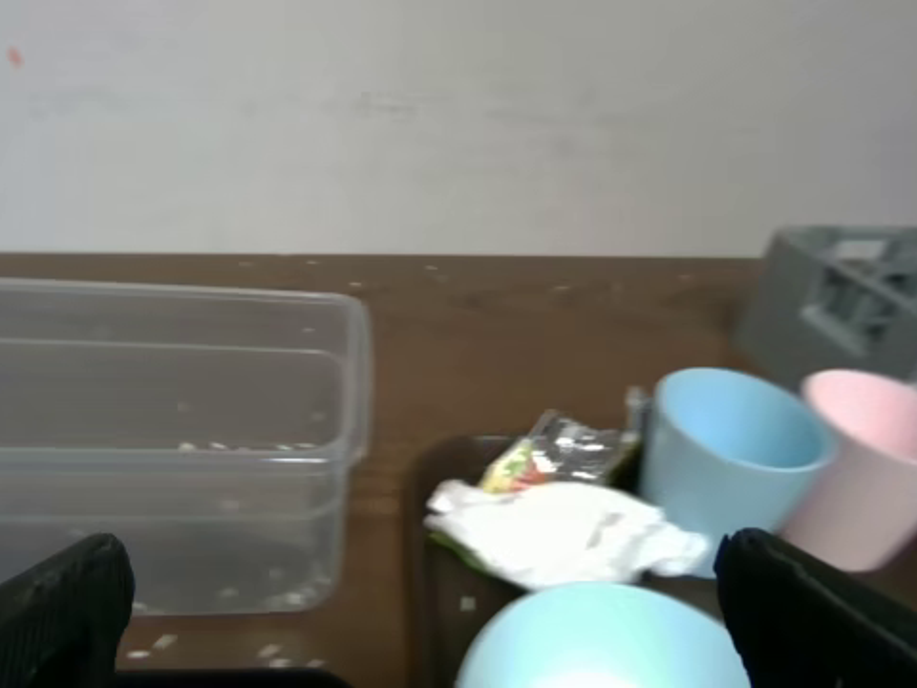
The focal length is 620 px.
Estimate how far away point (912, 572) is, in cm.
32.5
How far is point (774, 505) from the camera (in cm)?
26.8
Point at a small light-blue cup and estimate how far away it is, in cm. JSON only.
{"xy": [696, 480], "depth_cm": 27.3}
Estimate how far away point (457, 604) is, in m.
0.28
